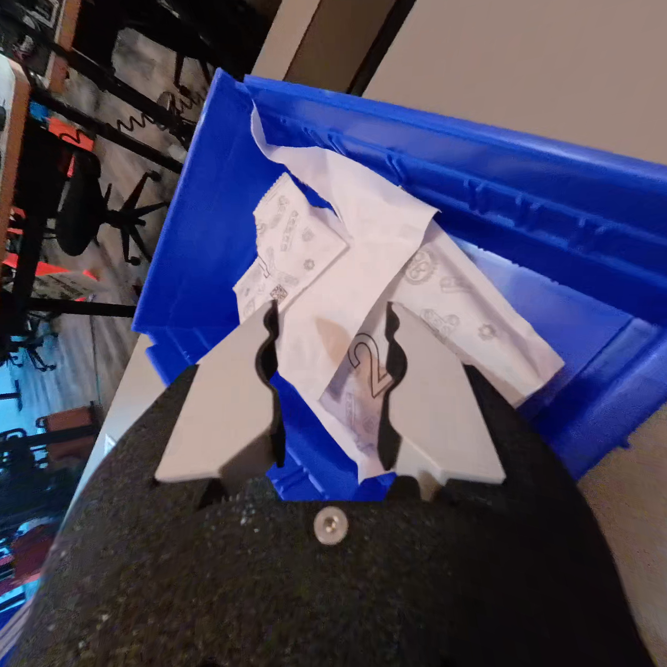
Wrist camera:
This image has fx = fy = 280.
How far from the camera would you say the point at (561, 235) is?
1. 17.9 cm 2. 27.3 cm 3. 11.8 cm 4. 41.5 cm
3. 11.8 cm
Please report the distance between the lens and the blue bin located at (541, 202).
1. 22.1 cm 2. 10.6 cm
2. 10.6 cm
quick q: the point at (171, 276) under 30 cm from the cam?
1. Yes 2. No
1. Yes
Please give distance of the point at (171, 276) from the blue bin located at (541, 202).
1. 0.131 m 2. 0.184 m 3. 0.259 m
3. 0.259 m
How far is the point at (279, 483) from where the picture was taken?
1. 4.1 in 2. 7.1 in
2. 7.1 in
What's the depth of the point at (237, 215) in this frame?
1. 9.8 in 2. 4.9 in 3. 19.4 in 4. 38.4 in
1. 9.8 in
